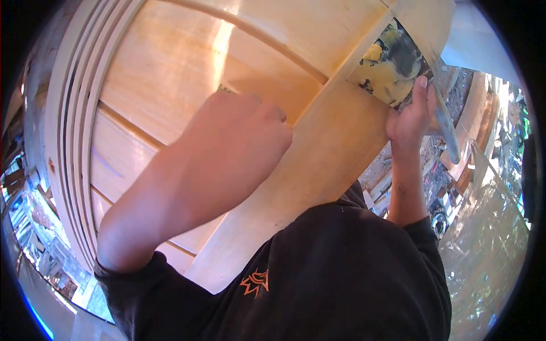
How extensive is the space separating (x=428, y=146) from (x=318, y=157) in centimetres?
209.4

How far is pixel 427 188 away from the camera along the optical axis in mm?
1564

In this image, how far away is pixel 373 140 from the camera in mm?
232

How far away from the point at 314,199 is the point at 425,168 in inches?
84.71

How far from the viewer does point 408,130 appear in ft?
0.54

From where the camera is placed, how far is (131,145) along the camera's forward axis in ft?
0.75

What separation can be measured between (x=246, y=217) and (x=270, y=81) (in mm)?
218

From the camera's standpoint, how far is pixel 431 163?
4.654ft

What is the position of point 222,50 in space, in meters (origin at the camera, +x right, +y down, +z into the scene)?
(-0.060, -0.166, 0.179)

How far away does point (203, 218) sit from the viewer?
4.09 inches

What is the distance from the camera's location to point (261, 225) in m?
0.30

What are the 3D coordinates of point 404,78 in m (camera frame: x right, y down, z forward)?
(0.176, -0.127, 0.147)

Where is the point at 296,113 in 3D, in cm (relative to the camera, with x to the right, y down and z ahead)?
(3.8, -8.7, 22.6)

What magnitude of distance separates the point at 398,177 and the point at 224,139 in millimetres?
261

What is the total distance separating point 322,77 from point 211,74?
0.493 feet

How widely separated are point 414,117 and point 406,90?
43mm

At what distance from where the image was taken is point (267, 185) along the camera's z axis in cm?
26.2

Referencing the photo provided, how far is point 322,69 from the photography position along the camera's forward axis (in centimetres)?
19.7
